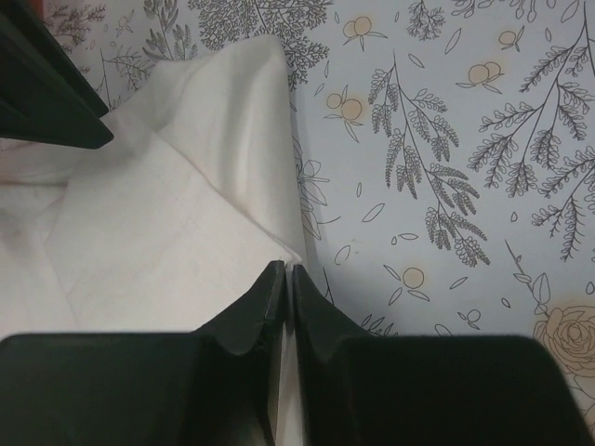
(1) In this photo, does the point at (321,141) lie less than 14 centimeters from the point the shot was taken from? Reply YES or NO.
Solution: NO
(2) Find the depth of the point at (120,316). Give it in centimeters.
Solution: 18.9 centimeters
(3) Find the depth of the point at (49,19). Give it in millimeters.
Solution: 289 millimeters
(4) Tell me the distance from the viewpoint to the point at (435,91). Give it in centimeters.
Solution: 17.3 centimeters
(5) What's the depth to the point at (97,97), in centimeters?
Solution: 21.0 centimeters
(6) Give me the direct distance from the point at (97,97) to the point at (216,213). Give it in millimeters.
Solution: 111 millimeters
